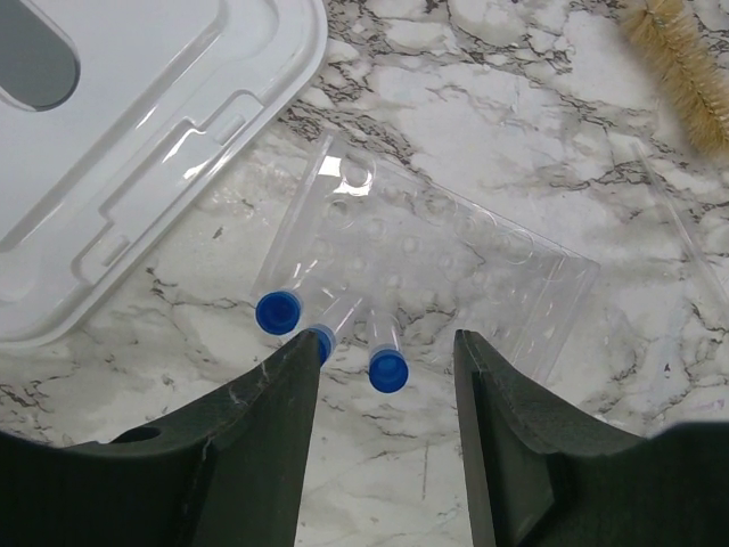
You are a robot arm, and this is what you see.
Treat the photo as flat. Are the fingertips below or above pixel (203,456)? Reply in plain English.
In the photo, the fingertips are above pixel (203,456).
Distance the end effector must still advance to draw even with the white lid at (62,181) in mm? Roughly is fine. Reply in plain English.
The white lid at (62,181) is 84 mm ahead.
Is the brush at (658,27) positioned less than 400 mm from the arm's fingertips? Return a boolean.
True
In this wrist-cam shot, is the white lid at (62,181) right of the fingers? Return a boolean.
False
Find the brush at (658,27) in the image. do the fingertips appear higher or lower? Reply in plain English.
In the image, the fingertips appear lower than the brush at (658,27).
